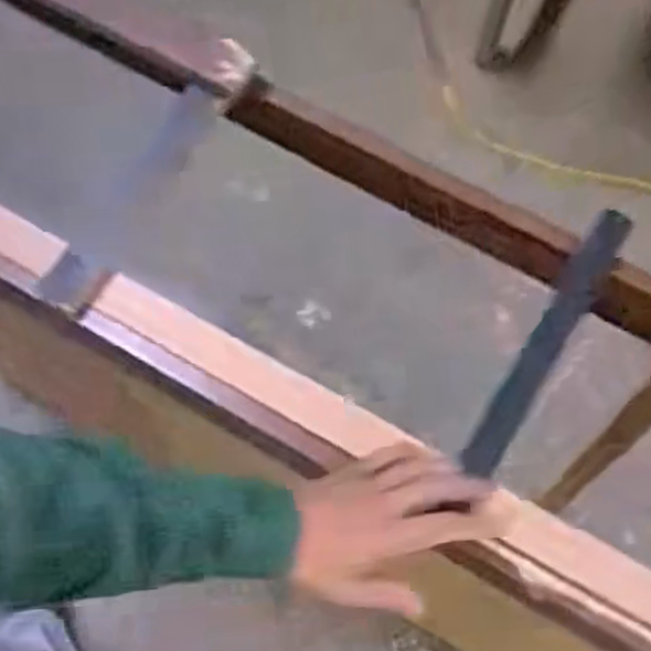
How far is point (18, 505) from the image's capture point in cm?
46.7

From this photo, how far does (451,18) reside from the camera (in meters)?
1.870

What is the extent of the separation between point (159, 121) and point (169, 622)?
827mm

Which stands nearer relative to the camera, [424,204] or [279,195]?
[424,204]

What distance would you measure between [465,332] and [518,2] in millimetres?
701

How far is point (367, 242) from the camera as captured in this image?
5.163 ft

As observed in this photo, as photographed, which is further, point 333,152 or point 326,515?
point 333,152

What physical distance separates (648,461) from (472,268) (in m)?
0.455

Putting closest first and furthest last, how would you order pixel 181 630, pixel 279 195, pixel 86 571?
pixel 86 571, pixel 181 630, pixel 279 195

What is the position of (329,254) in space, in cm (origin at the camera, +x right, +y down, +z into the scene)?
(0.5, -12.3, 158.3)

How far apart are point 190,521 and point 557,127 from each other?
62.68 inches

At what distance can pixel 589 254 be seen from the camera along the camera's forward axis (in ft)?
2.509

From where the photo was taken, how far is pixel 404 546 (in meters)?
0.575

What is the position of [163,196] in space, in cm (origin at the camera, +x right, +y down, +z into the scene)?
(-28.6, -22.1, 155.3)

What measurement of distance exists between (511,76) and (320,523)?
1525 mm

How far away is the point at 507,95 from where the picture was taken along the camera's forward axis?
192.9 cm

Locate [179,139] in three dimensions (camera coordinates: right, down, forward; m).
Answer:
(-0.249, -0.308, 1.507)

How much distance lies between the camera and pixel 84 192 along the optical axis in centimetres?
154.2

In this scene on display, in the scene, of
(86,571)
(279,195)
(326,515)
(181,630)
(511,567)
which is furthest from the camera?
(279,195)

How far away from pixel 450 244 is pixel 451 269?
0.143 ft

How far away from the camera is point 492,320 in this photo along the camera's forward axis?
5.057ft

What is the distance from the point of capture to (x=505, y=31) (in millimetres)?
1833
